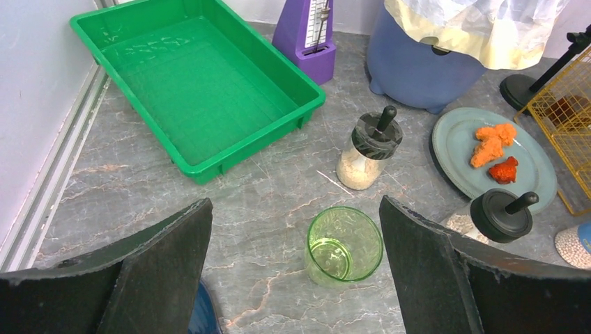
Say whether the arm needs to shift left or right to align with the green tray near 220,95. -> left
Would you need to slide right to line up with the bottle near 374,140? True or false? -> true
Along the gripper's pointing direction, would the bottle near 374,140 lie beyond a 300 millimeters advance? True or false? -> false
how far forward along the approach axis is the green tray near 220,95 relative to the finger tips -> approx. 346 millimeters
